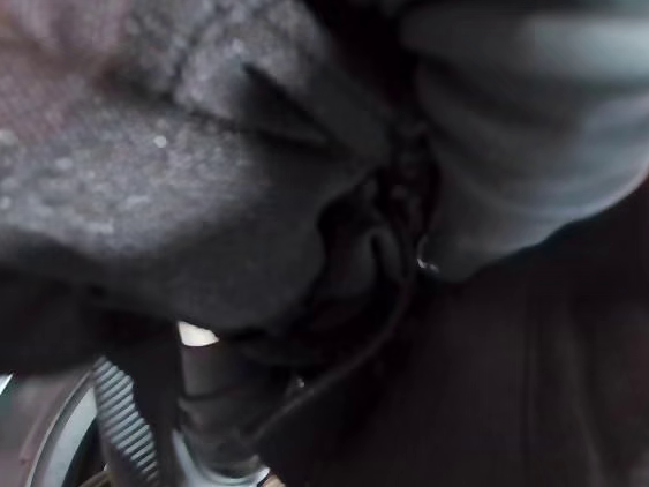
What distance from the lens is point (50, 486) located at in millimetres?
339

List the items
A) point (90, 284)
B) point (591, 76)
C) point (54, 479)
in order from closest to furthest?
point (591, 76) < point (90, 284) < point (54, 479)

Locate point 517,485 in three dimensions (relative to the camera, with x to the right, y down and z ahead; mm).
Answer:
(35, 44, 64)

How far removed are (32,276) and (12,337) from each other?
1.5cm

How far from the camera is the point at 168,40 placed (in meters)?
0.07

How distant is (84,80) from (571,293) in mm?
105

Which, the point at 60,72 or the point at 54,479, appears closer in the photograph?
the point at 60,72

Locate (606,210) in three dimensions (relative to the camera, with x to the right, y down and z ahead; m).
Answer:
(0.063, -0.007, 0.081)

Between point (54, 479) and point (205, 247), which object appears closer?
point (205, 247)

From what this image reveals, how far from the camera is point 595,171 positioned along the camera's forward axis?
0.06m

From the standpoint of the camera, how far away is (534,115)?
0.188 ft

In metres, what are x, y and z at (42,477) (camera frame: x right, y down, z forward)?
(-0.274, 0.227, 0.337)

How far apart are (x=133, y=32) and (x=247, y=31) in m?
0.02

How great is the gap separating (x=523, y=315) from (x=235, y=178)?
0.07 metres

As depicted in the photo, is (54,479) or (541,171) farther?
(54,479)

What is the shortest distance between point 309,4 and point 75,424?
0.46 m

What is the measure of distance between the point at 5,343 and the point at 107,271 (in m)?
0.03

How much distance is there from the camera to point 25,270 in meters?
0.06

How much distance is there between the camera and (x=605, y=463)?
0.06 metres

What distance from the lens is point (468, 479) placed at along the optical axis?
0.07m

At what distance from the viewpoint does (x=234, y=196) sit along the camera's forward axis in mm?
67

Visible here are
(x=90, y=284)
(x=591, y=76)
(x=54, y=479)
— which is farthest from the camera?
(x=54, y=479)

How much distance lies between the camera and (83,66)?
66 mm
